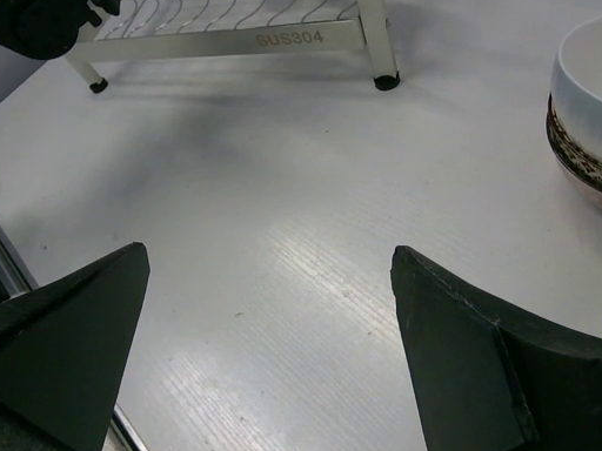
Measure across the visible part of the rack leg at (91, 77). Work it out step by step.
Real size ≈ 5.1 cm
Endpoints: (72, 59), (103, 89)
Size in the image = √((103 - 72)² + (89 - 59)²) = 43 px
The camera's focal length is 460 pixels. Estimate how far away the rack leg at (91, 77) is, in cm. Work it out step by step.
Depth = focal length × real size / size in the image = 460 × 5.1 / 43 = 54.6 cm
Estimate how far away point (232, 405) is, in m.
0.315
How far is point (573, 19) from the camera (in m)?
0.394
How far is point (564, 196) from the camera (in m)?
0.314
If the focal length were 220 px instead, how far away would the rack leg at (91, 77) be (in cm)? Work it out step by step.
Depth = focal length × real size / size in the image = 220 × 5.1 / 43 = 26.1 cm
